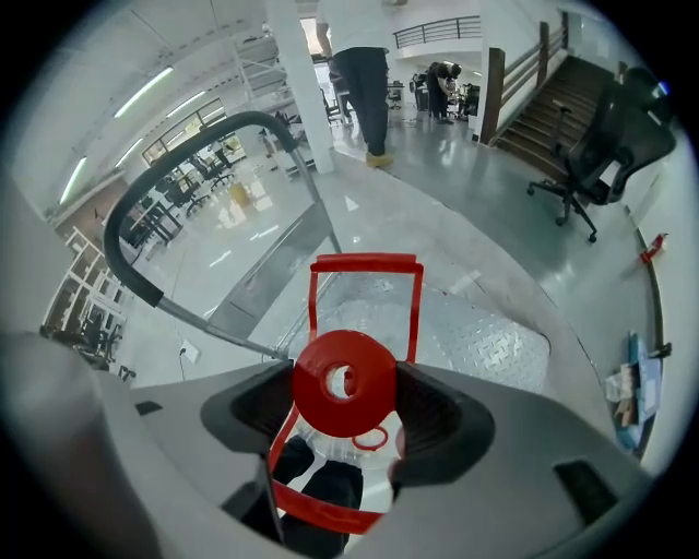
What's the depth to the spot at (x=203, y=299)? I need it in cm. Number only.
113.1
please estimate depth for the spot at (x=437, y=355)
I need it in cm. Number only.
49.5
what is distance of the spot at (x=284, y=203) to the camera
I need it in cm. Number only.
169.2
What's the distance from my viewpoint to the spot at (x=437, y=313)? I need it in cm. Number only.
57.4
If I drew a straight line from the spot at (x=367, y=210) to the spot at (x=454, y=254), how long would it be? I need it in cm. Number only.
78.2
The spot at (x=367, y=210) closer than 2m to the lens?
yes
